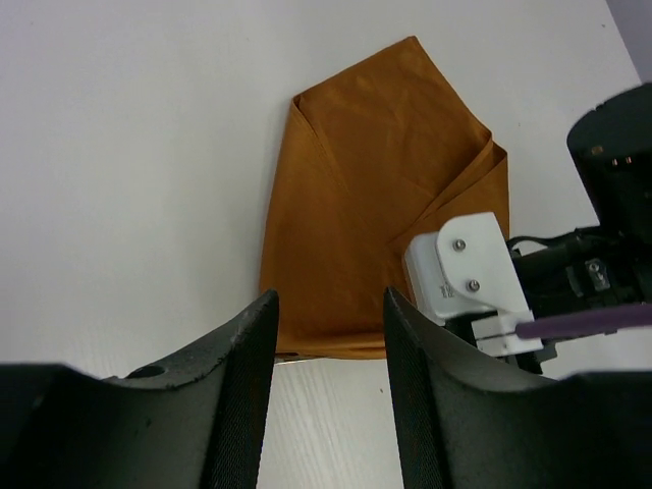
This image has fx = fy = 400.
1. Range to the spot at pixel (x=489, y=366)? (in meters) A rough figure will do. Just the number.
0.08
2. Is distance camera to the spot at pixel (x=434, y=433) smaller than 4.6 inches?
Yes.
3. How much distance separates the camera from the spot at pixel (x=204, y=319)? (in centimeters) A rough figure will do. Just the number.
29
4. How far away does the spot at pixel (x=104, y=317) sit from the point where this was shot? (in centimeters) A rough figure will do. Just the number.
26
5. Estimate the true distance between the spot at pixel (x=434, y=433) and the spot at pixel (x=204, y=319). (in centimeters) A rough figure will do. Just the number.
24
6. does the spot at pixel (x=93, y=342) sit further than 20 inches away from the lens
No.
